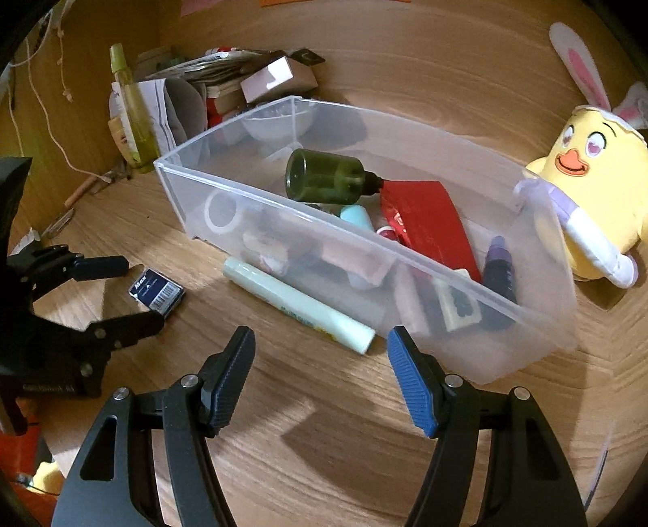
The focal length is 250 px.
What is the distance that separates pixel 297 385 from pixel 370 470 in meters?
0.062

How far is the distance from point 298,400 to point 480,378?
106 millimetres

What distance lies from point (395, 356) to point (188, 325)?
12.9 cm

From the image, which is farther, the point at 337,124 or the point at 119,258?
the point at 337,124

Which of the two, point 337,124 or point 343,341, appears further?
point 337,124

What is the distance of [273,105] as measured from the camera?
7.87 inches

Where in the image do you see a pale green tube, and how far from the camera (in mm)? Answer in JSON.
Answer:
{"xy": [298, 304], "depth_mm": 142}

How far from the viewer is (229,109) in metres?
0.264

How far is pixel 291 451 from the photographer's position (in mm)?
101

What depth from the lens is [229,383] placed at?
7.7 centimetres

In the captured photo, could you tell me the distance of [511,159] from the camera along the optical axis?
228mm

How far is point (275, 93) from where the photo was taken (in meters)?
0.249

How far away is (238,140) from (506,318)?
0.730 ft

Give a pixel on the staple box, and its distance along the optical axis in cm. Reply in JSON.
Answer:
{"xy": [156, 291], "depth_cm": 15.4}

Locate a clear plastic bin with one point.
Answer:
(539,324)

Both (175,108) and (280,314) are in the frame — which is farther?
(175,108)

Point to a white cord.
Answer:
(48,124)

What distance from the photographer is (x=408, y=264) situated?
0.277 ft

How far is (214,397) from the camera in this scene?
6.6 centimetres

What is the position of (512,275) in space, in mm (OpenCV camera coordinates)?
(131, 4, 133)

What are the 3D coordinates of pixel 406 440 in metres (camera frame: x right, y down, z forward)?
(0.045, 0.090, 0.102)
